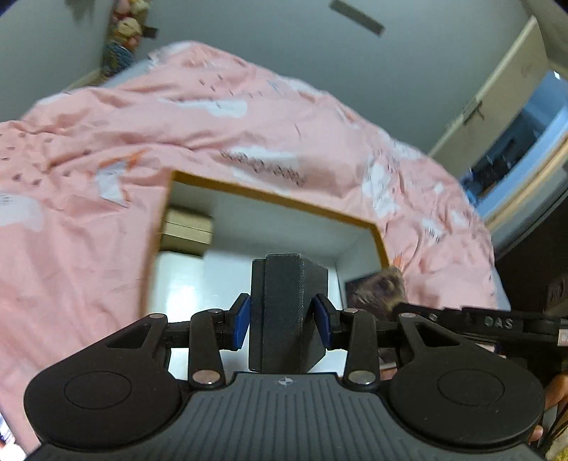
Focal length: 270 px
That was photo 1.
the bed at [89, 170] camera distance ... 12.6 inches
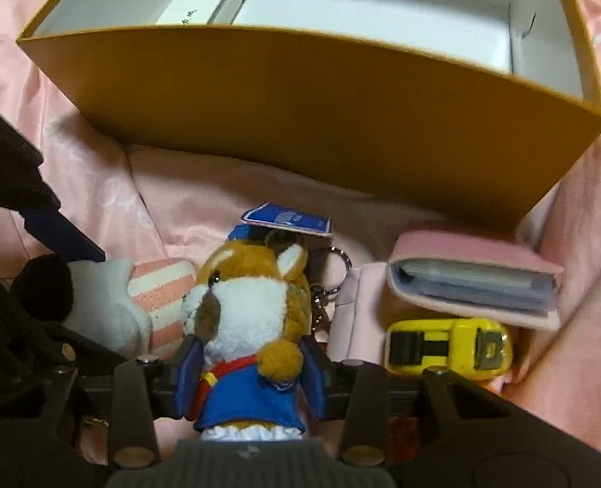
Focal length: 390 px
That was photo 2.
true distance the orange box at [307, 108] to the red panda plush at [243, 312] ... 3.8 inches
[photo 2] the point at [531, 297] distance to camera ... 4.9 inches
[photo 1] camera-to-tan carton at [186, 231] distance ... 11.8 inches
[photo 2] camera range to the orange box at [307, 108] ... 6.8 inches
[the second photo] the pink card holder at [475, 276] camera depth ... 5.2 inches
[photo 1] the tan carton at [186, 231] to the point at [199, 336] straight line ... 9.4 inches
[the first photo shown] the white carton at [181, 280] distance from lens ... 11.6 inches
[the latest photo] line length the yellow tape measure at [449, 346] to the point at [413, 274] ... 1.2 inches
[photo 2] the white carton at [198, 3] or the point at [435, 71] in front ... The point at [435, 71]
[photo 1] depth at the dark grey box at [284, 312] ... 5.2 inches
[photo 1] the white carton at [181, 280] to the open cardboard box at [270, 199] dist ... 5.8 inches
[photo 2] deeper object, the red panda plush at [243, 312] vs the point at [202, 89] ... The point at [202, 89]
